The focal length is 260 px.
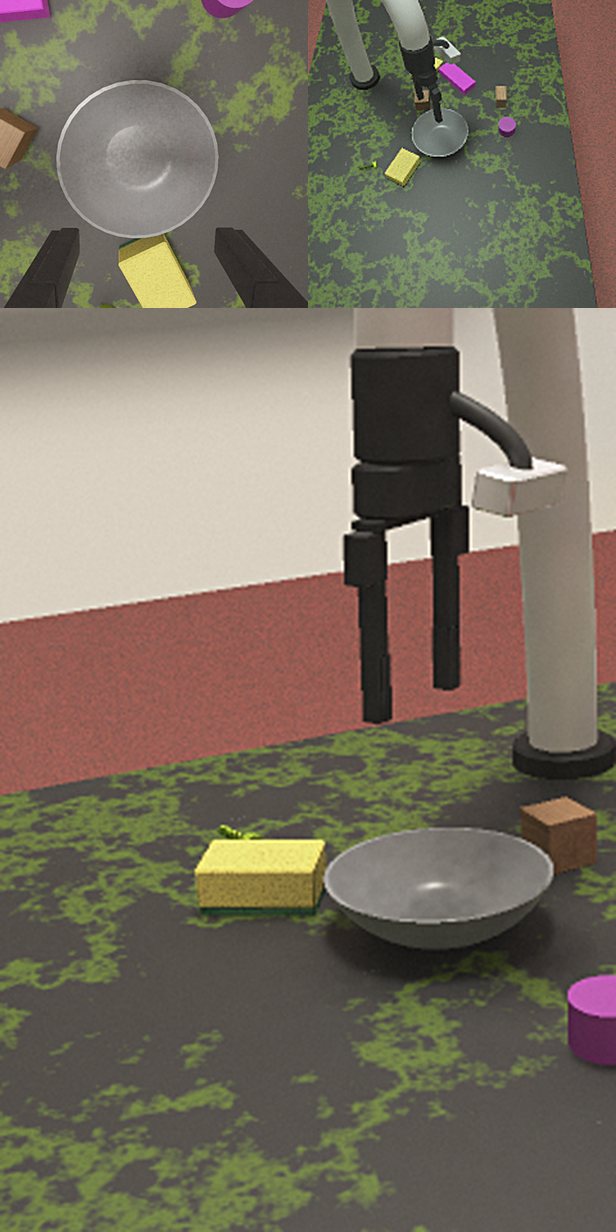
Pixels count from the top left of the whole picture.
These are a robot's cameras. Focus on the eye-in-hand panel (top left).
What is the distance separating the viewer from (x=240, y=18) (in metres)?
0.28

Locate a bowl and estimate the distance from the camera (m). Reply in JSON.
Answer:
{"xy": [137, 159], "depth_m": 0.286}

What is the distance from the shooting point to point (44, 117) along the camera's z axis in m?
0.27

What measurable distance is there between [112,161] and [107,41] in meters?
0.12

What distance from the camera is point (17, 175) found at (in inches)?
10.92

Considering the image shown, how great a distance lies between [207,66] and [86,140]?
14.9 centimetres

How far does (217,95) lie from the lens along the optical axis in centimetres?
28.7

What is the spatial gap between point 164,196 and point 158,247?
5.4cm

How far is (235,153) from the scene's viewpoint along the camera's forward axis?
0.994ft

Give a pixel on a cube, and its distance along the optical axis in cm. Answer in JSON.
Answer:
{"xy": [0, 137], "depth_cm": 22.9}

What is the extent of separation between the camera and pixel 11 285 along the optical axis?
0.990ft

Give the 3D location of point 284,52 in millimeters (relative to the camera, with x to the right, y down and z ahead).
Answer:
(137, -107, 287)

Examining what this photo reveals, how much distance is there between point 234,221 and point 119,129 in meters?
0.18

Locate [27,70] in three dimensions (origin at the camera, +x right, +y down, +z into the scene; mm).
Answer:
(-128, -85, 258)

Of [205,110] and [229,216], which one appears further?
[229,216]

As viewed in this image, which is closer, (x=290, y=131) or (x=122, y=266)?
(x=122, y=266)

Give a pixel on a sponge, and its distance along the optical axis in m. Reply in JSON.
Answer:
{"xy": [155, 273], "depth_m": 0.280}

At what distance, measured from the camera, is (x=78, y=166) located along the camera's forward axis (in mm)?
264

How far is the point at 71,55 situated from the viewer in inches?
10.26
